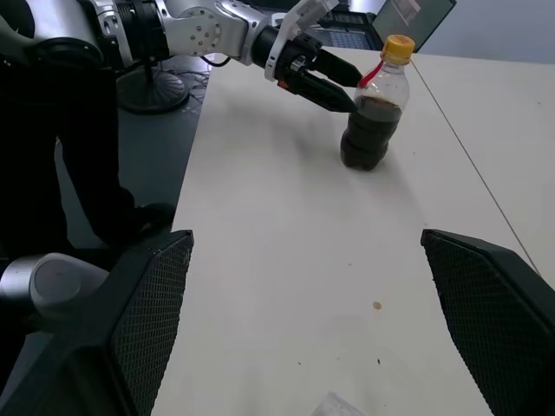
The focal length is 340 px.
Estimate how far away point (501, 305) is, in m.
0.069
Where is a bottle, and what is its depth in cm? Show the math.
Position in the image: (382, 91)
Opposite edges: (352, 167), (405, 36)
Span in the image = sqrt((405 - 352)^2 + (167 - 36)^2) = 141 px
Actual span: about 15.0 cm
Distance from the camera = focal length * actual span / span in the image = 340 * 15.0 / 141 = 36.2 cm
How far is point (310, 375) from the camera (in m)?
0.263
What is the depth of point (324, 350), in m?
0.277
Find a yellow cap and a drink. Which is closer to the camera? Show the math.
Yellow cap: at (400, 47), depth: about 33.3 cm
Drink: at (370, 129), depth: about 37.8 cm
Compare the depths: 33.3 < 37.8
Answer: yellow cap
